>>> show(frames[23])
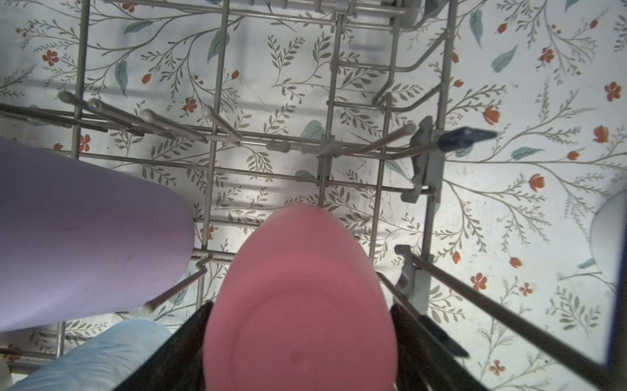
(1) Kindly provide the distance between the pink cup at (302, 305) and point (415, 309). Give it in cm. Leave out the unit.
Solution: 9.7
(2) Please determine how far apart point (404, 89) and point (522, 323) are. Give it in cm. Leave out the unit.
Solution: 19.3
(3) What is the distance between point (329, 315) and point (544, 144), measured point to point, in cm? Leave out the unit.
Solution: 27.9
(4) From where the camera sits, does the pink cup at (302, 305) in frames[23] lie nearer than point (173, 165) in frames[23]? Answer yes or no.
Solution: Yes.
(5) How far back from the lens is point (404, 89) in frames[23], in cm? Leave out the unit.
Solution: 20.9
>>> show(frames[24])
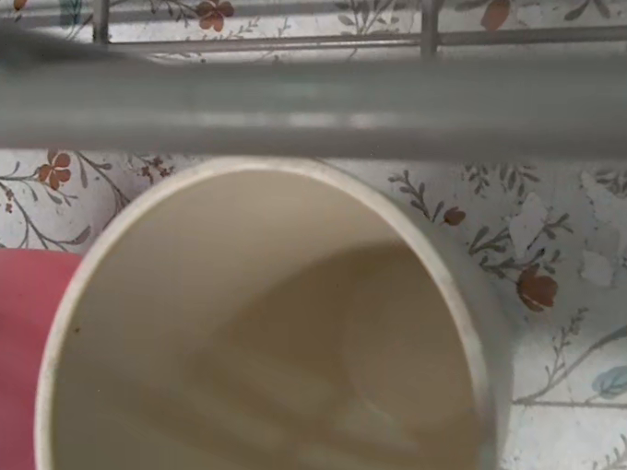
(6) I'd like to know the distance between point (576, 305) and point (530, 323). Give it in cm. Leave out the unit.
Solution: 1.5
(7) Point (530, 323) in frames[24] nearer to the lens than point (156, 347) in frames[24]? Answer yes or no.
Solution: No.
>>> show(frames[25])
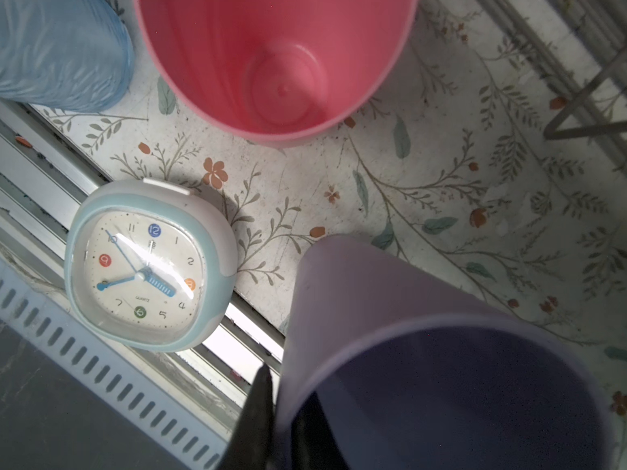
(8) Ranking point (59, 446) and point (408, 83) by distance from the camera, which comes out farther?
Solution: point (59, 446)
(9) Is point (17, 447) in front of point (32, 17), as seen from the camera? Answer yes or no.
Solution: No.
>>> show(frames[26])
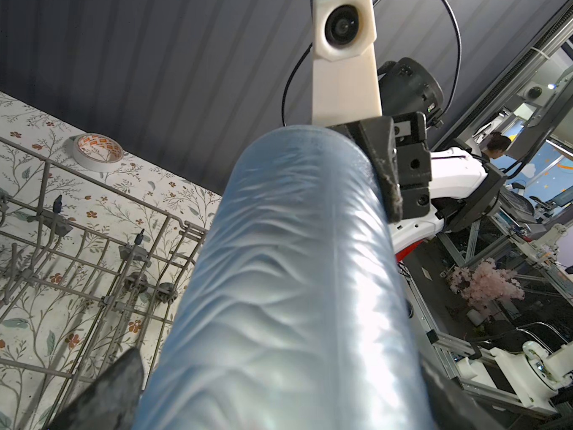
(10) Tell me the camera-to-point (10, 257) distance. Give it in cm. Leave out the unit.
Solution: 37.0
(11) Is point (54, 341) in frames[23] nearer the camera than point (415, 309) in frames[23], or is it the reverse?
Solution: point (415, 309) in frames[23]
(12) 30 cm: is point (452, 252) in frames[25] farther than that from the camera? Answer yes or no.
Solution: No.
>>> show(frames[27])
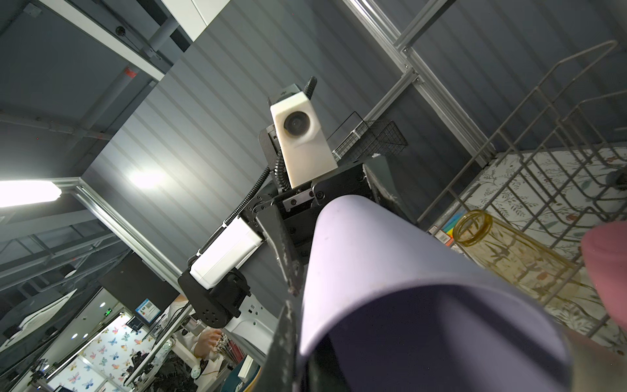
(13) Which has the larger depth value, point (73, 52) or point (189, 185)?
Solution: point (73, 52)
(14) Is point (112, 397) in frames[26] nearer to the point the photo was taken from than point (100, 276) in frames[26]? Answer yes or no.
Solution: Yes.
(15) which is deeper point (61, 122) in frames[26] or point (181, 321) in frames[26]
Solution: point (61, 122) in frames[26]
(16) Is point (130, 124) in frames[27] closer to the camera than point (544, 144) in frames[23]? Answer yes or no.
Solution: No.
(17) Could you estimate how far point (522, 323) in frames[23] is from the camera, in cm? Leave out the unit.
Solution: 6.8
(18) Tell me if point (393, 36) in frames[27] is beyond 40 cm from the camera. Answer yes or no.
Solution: Yes.
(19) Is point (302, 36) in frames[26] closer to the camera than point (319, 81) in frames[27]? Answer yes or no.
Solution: Yes.
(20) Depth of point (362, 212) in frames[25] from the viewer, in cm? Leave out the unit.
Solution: 19.1
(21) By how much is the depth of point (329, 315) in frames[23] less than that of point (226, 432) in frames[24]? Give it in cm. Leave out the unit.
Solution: 8.9
